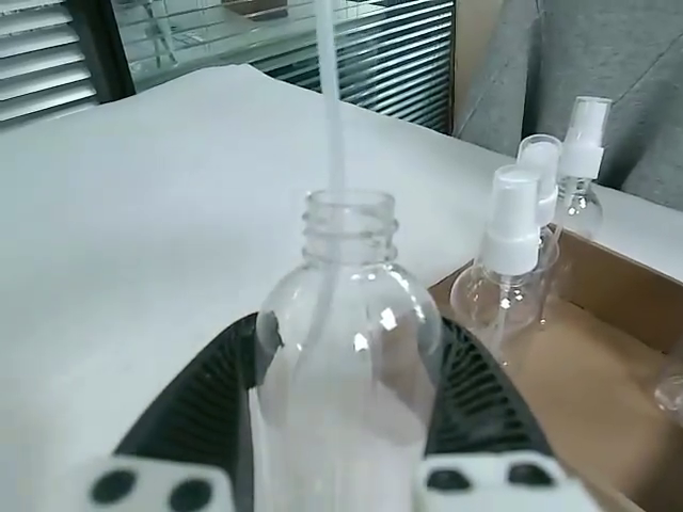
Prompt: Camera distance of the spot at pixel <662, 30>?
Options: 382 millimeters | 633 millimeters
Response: 382 millimeters

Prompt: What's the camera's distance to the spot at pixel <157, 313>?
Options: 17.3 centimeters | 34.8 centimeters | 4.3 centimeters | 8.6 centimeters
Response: 34.8 centimeters

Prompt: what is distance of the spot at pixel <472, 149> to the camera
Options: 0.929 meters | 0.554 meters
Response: 0.554 meters

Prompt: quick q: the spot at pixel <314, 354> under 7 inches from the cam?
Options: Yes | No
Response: Yes

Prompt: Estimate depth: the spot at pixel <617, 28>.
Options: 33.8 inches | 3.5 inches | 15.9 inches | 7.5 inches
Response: 15.9 inches

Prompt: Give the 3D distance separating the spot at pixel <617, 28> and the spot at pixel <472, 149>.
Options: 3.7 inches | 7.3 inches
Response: 7.3 inches

